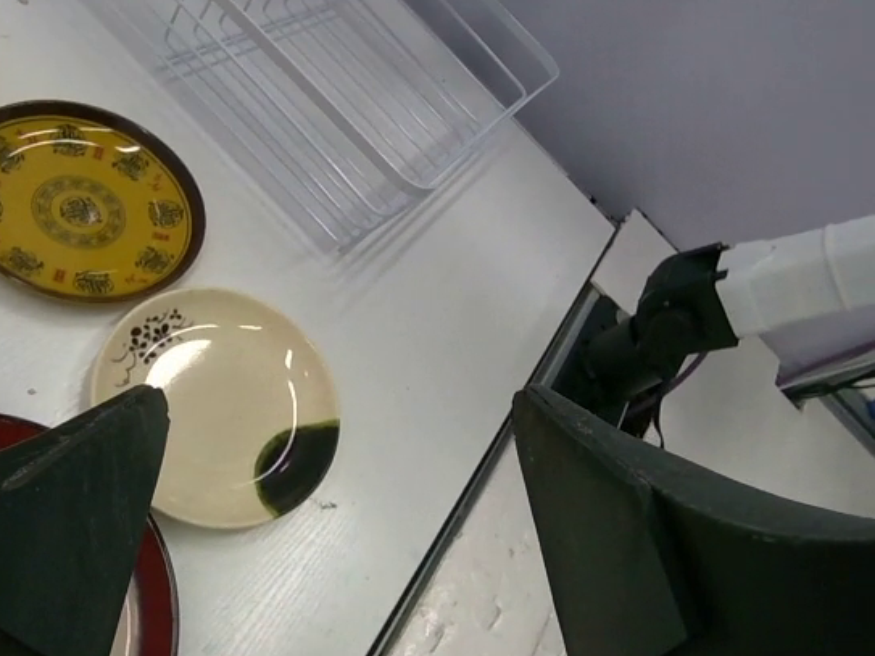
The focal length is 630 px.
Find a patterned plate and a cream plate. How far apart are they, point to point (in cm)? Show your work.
Patterned plate: pixel (63, 192), depth ~ 39.5 cm
Cream plate: pixel (247, 384), depth ~ 39.9 cm
Offset in the image plane ~ 16.7 cm
Depth offset = 39.9 - 39.5 = 0.4 cm
Total distance = sqrt(offset in the image plane**2 + depth offset**2) = sqrt(16.7**2 + 0.4**2) = 16.7 cm
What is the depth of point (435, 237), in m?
0.568
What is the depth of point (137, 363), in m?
0.368
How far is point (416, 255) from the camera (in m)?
0.543
